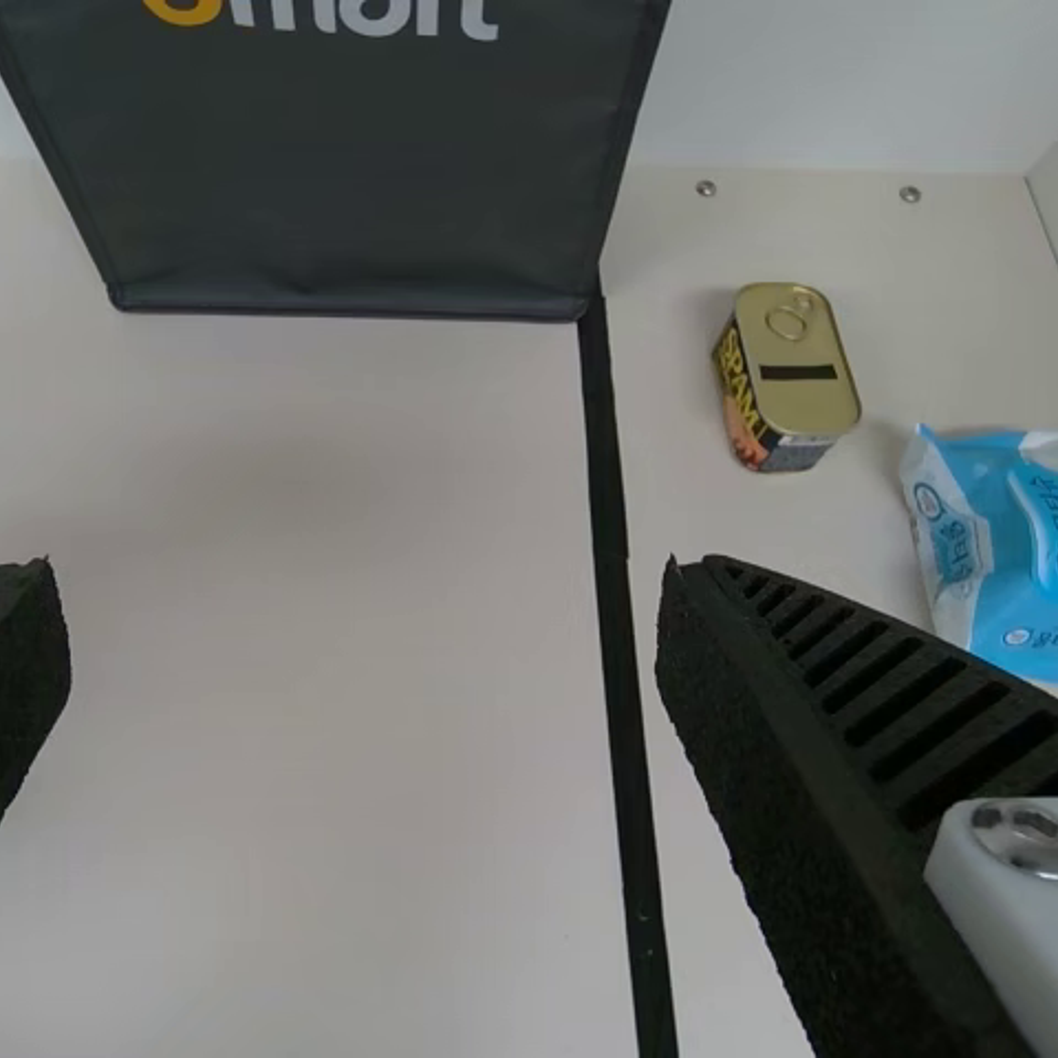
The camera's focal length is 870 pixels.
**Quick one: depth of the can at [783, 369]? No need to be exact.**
19 inches

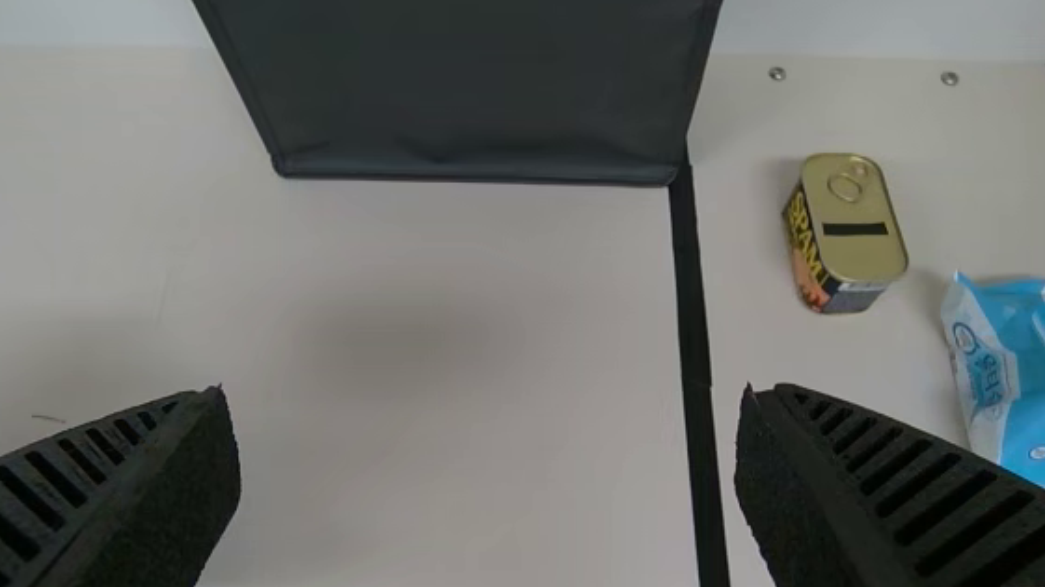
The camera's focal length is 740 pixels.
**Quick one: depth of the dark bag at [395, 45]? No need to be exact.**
17 inches

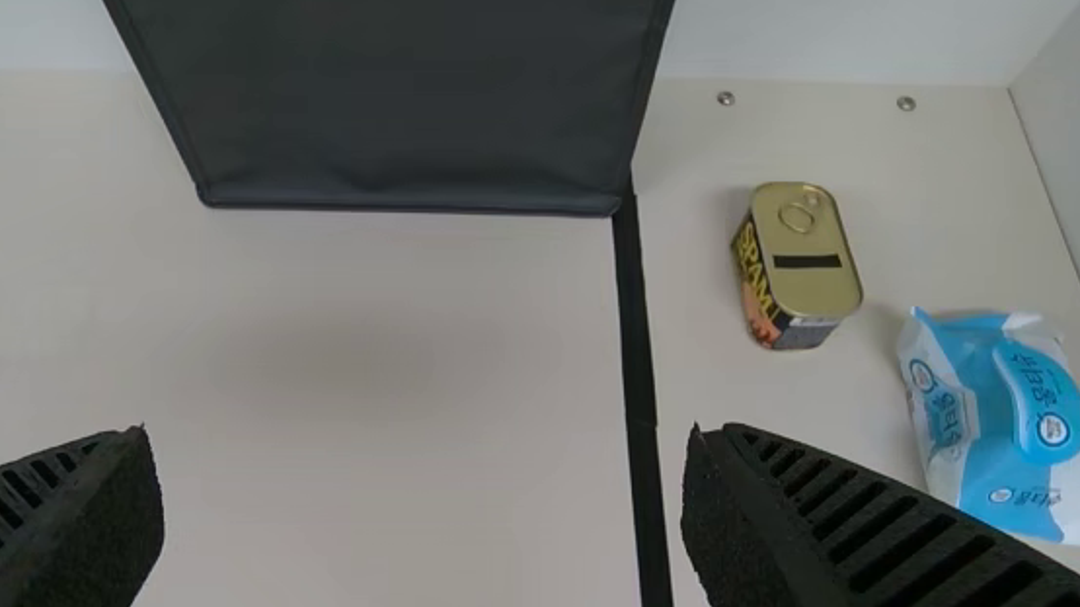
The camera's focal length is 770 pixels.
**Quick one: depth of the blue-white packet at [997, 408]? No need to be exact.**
16 inches

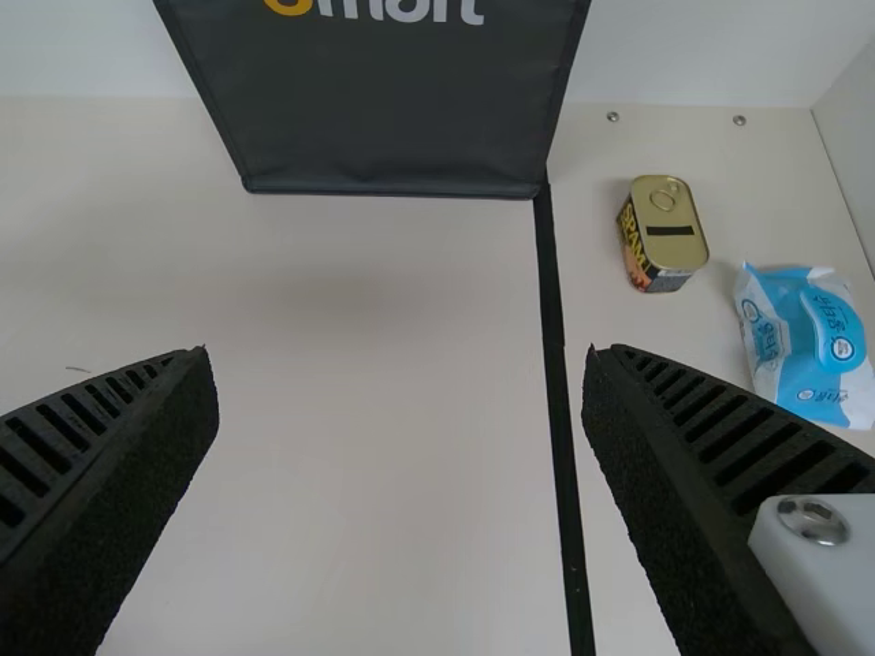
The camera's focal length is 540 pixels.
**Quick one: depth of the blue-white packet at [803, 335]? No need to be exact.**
16 inches

